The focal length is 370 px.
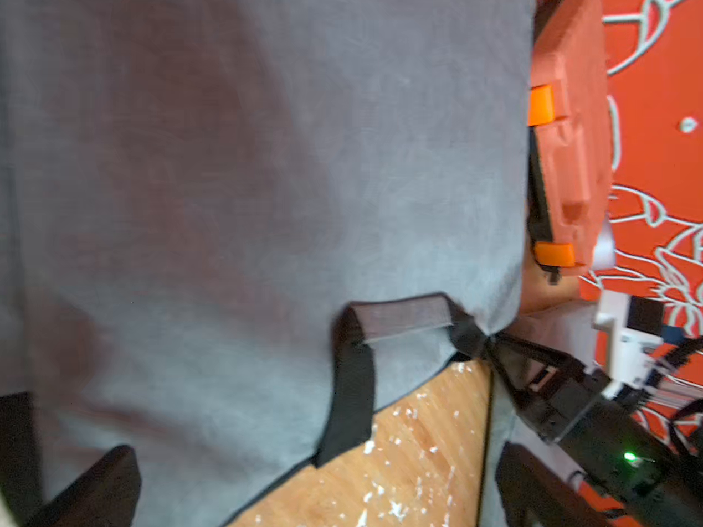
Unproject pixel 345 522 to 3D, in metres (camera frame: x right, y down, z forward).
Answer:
(-0.005, 0.164, 0.257)

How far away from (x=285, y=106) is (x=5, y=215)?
3.90 inches

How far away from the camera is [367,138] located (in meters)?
0.18

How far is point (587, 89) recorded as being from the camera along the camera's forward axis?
40.1 cm

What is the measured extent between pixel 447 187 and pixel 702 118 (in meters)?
0.46

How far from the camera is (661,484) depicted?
291mm

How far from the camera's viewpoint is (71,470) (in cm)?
11.3

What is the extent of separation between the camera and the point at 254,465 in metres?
0.16

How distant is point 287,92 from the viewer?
14.5 cm

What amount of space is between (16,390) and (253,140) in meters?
0.11

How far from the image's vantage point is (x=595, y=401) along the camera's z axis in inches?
12.37

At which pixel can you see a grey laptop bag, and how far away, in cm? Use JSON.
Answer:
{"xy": [237, 161], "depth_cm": 13.4}

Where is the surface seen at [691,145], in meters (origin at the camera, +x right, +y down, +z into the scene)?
(0.423, -0.140, 0.514)

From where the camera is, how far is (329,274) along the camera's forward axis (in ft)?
0.55

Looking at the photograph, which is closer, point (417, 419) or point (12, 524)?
point (12, 524)

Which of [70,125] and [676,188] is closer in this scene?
[70,125]

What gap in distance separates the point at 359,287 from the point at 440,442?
0.23 metres

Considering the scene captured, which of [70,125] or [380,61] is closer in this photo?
[70,125]
